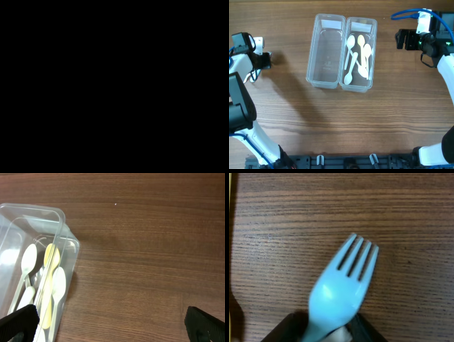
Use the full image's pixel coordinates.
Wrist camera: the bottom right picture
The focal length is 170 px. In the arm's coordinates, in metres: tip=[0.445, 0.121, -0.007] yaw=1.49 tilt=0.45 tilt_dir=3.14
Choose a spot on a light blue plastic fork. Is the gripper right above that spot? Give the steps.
Light blue plastic fork: at (342, 284)
Going straight down, the gripper lands at: (324, 321)
Offset right in the picture ≈ 0.009 m
Offset up in the picture ≈ 0.022 m
Picture right, in the arm's axes = (cos(yaw), sin(yaw)) = (cos(1.49), sin(1.49)) = (0.081, 0.997)
Picture up, in the arm's axes = (-sin(yaw), cos(yaw)) = (-0.997, 0.081)
Move = offset right × picture right + offset up × picture up = 0.009 × (0.081, 0.997) + 0.022 × (-0.997, 0.081) = (-0.021, 0.011) m
New position = tip + move = (0.445, 0.121) + (-0.021, 0.011) = (0.424, 0.132) m
Length of the move = √((-0.021)² + 0.011²) = 0.024 m
Lined up (within 0.02 m)? 0.024 ≥ 0.02, so no
